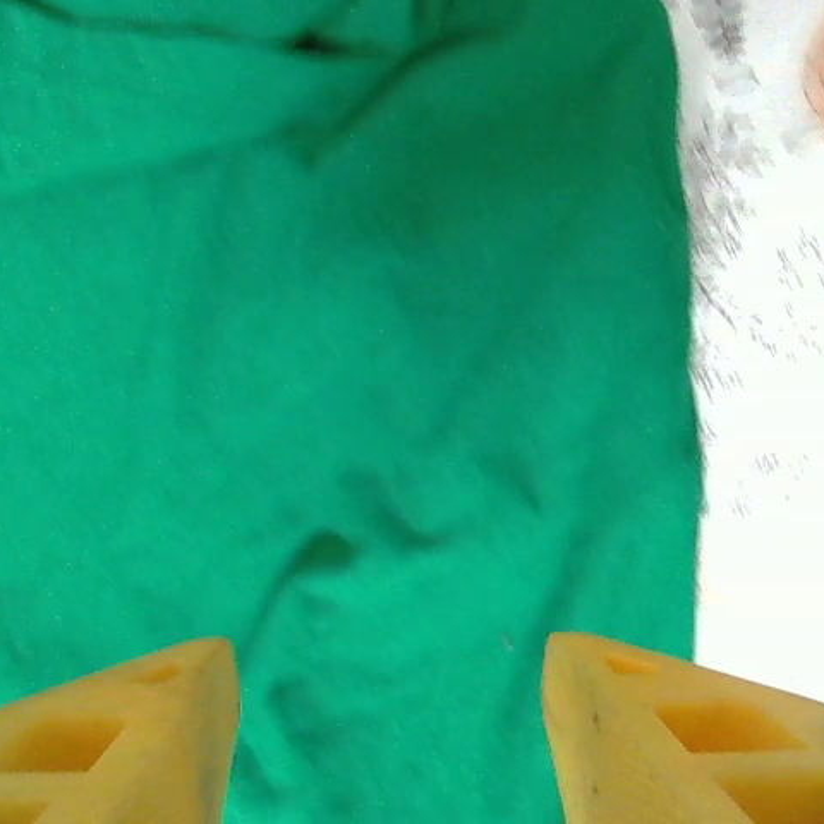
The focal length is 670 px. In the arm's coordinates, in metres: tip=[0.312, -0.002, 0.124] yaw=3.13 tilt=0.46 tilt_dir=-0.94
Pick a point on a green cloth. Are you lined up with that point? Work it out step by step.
Green cloth: at (253, 325)
Where the gripper would land: (492, 505)
Gap right in the picture ~ -0.076 m
Gap up in the picture ~ 0.055 m
Picture right, in the arm's axes = (cos(yaw), sin(yaw)) = (cos(3.13), sin(3.13)) = (-1.000, 0.012)
Picture up, in the arm's axes = (-sin(yaw), cos(yaw)) = (-0.012, -1.000)
Move = gap right * picture right + gap up * picture up = -0.076 * (-1.000, 0.012) + 0.055 * (-0.012, -1.000) = (0.075, -0.056) m
Goal = tip + move = (0.312, -0.002) + (0.075, -0.056) = (0.387, -0.058) m
Distance to move = sqrt(0.075**2 + (-0.056)**2) = 0.094 m
Lined up (within 0.02 m)? 0.094 >= 0.02, so no
